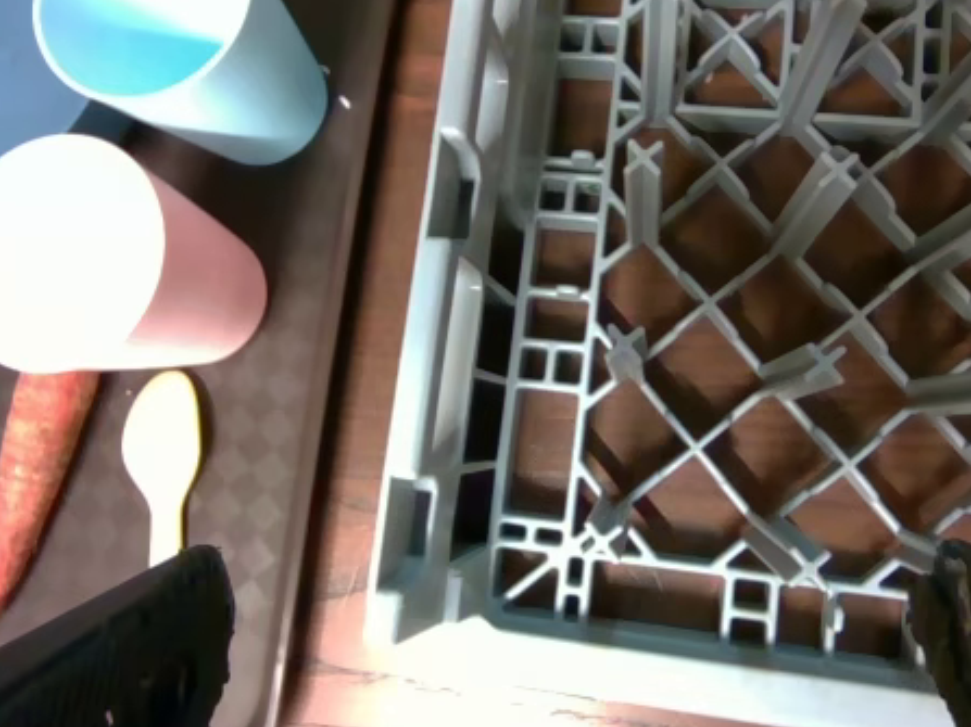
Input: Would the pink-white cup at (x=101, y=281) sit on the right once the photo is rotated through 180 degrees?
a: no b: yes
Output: b
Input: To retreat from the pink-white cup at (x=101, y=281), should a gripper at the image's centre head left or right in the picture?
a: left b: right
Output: b
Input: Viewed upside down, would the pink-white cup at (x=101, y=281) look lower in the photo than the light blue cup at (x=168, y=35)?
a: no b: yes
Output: a
